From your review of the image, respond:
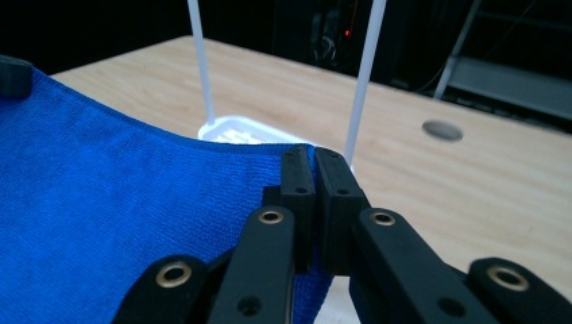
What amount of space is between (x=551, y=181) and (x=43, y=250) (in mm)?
435

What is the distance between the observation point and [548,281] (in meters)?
0.213

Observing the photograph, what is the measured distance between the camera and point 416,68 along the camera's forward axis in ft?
5.968

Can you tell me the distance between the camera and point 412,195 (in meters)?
0.279

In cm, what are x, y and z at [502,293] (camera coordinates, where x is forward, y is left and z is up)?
(5.1, -3.8, -2.3)

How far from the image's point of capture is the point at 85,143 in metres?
0.186

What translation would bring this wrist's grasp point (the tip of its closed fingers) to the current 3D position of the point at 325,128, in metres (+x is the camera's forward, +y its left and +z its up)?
(0.254, -0.041, 0.047)

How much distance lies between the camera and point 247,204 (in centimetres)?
13.6

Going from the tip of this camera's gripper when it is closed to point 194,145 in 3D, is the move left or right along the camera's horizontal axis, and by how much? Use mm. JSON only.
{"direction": "left", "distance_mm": 63}

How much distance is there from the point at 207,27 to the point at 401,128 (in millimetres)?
1308

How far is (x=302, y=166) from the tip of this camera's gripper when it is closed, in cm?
1.9

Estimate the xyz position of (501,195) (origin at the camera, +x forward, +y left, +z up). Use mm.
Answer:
(285, -211, -33)

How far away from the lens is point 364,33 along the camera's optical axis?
1.866 meters

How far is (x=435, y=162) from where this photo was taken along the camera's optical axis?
1.056 feet

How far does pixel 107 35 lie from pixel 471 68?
5.176 feet

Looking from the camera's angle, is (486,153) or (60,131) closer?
(60,131)

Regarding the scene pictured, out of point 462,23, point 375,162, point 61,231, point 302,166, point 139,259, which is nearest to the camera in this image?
point 302,166

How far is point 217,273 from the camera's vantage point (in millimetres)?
64

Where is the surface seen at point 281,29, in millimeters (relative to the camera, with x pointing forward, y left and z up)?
(1468, 21, 666)

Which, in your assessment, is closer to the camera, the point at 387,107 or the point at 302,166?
the point at 302,166

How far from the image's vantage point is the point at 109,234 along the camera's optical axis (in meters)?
0.162

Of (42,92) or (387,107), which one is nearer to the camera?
(42,92)

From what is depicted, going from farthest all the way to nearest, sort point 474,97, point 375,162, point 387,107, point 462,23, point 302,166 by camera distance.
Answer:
point 474,97 → point 462,23 → point 387,107 → point 375,162 → point 302,166

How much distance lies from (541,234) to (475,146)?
129 mm

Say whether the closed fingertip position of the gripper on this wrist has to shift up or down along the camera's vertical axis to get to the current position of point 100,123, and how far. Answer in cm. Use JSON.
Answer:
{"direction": "up", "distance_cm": 3.2}

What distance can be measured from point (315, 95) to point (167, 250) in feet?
1.141

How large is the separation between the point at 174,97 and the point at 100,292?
0.328m
